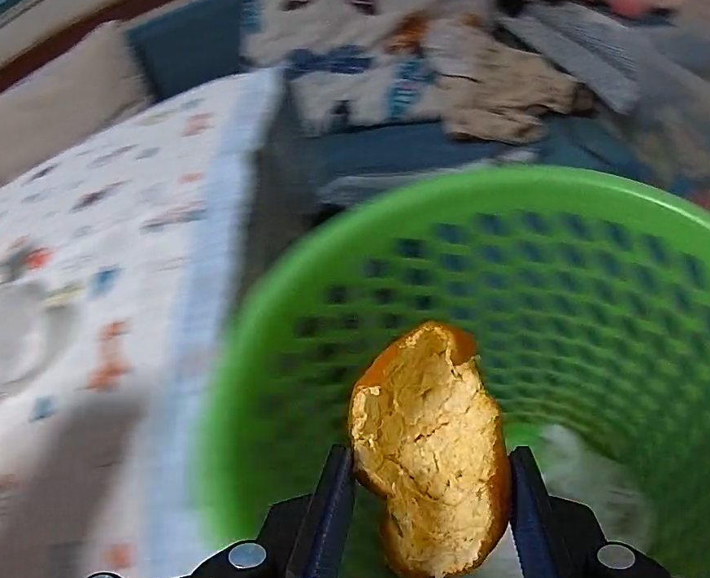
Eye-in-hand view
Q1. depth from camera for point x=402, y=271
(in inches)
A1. That's 10.6 in.

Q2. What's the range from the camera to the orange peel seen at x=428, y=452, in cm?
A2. Approximately 11.1 cm.

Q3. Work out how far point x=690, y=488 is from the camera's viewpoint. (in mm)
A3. Maybe 237 mm.

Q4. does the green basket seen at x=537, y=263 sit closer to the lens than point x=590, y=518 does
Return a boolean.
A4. False

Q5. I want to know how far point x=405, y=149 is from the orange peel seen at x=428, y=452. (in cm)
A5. roughly 86.7 cm

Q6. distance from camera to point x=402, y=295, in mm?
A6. Maybe 279 mm.

